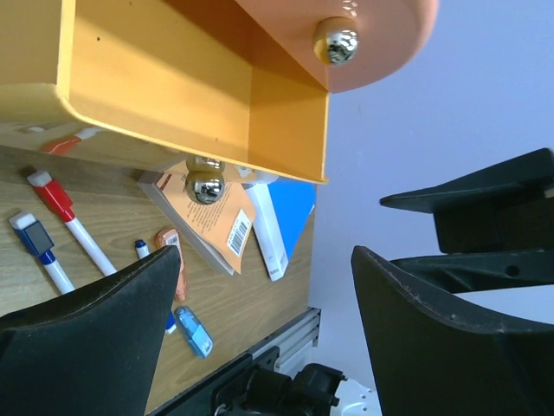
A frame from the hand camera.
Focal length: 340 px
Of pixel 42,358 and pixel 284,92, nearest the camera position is pixel 42,358.
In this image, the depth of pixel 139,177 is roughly 32.5 cm.
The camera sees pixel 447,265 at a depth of 24.4 cm.
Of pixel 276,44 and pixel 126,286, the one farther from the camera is pixel 276,44.
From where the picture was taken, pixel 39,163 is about 24.3 cm away.
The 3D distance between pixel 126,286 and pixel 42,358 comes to 3.5 cm.
